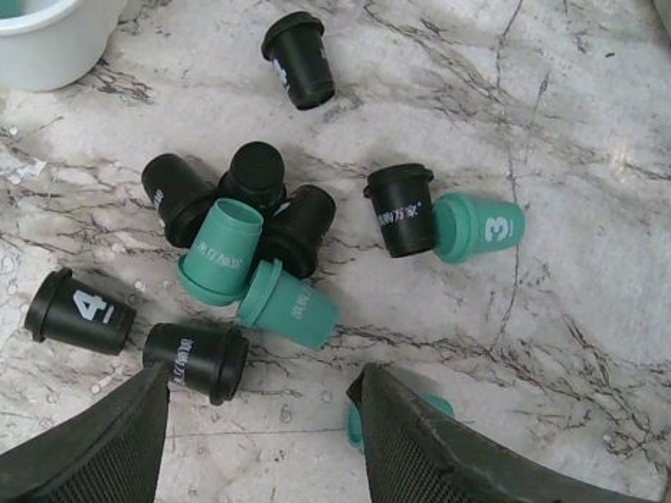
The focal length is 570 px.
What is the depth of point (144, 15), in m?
0.330
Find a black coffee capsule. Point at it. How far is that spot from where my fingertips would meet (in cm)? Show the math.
Where the fingertips would meet: at (250, 383), depth ≈ 14.9 cm
Black coffee capsule: at (206, 358), depth ≈ 25.0 cm
Forward = object depth - fingertip depth = 25.0 - 14.9 = 10.1 cm
Right of the fingertips ≈ -2.3 cm
Down from the fingertips ≈ 0.1 cm
Total distance = √(forward² + right² + down²) = √(10.1² + (-2.3)² + 0.1²) = 10.4 cm
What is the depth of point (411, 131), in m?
0.325
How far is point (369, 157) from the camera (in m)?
0.318
